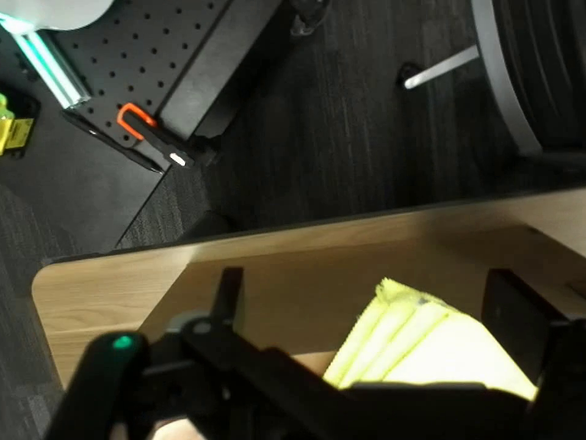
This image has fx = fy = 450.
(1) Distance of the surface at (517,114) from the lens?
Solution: 76.9 centimetres
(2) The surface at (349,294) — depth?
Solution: 46.3 centimetres
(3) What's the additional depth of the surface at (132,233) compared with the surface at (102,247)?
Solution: 86.1 centimetres
